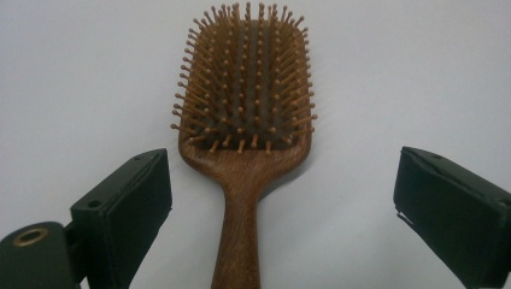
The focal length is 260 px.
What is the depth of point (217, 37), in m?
0.179
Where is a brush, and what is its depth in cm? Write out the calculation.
Position in the image: (245, 129)
Edge pixels: (178, 141), (308, 152)
Span in the image = sqrt((308 - 178)**2 + (152 - 141)**2) = 130 px
Physical span ~ 7.7 cm
Distance = focal length * physical span / span in the image = 260 * 7.7 / 130 = 15.4 cm
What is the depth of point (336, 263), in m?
0.140
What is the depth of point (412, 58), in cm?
20.3
